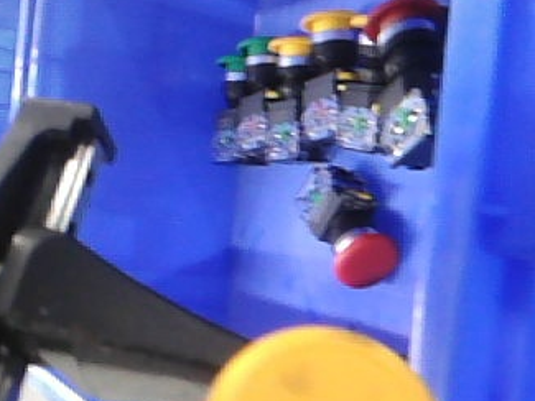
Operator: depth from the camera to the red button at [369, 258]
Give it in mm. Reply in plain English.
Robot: The estimated depth of the red button at [369, 258] from the camera is 445 mm.
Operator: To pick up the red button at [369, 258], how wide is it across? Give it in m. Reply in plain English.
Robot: The real-world width of the red button at [369, 258] is close to 0.036 m.
